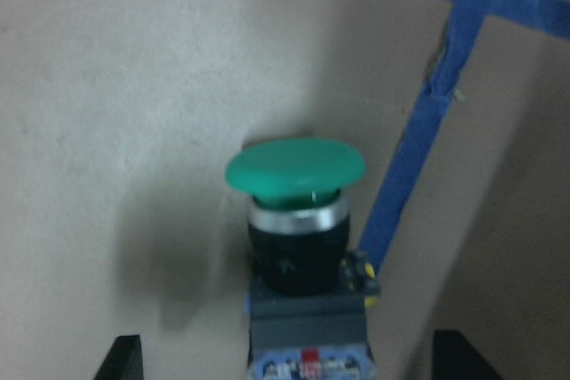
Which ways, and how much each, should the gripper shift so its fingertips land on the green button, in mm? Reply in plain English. Looks like 1mm right, 61mm up and 32mm back.
